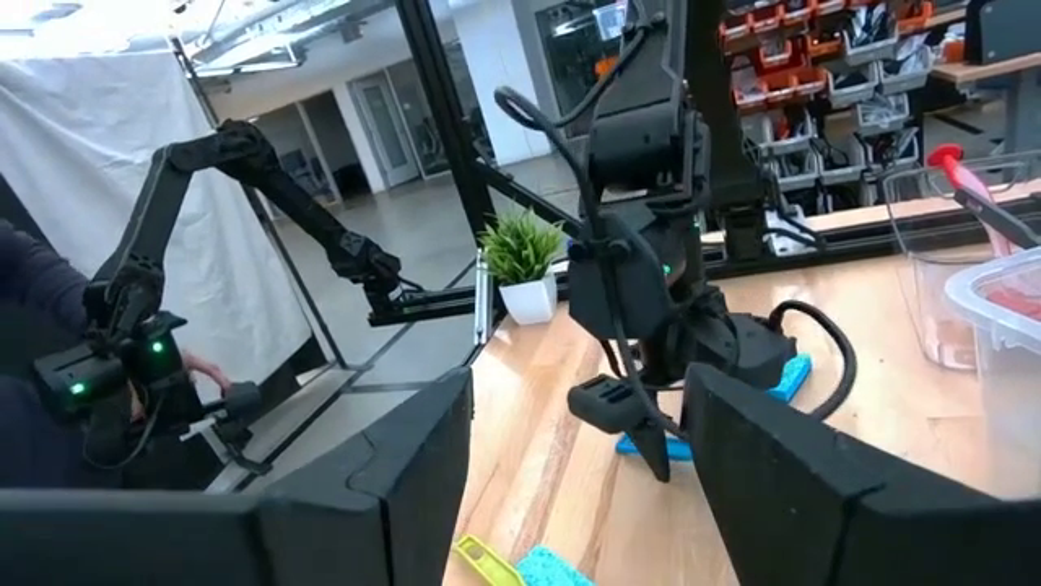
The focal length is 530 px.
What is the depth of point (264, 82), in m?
4.827
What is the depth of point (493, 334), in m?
0.771
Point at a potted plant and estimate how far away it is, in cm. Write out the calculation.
Pixel: (522, 241)
Edges: (516, 216), (539, 321)
Span in the image = sqrt((539 - 516)^2 + (321 - 216)^2) = 107 px
Real span: about 15.1 cm
Depth = focal length * real span / span in the image = 530 * 15.1 / 107 = 74.8 cm
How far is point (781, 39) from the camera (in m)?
1.966
